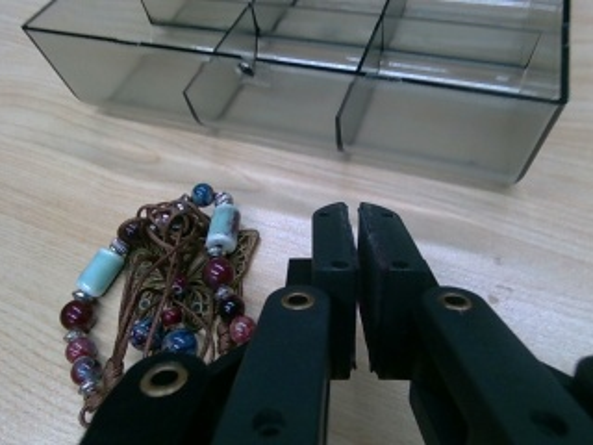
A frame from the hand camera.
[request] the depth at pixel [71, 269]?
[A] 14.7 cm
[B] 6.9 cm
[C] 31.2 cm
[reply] [A]
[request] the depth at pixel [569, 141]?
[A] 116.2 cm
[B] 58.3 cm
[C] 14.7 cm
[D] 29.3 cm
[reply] [C]
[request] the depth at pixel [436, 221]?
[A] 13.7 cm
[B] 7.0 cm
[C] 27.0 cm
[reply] [A]
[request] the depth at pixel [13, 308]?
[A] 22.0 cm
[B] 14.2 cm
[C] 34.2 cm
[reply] [B]
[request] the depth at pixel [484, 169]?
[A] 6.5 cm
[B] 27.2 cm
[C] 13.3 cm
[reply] [C]
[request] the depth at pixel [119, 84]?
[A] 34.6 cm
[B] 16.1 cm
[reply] [B]
